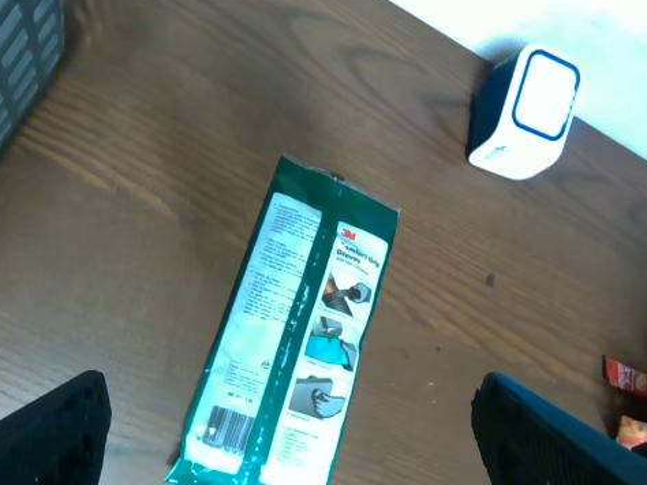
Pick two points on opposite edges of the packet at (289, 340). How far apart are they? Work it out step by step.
Real size ~ 12.9 cm
Opposite edges: (224, 318), (357, 363)
Size in the image = sqrt((357 - 224)**2 + (363 - 318)**2) = 140 px
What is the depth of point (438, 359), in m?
0.451
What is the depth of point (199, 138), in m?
0.418
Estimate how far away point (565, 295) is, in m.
0.524
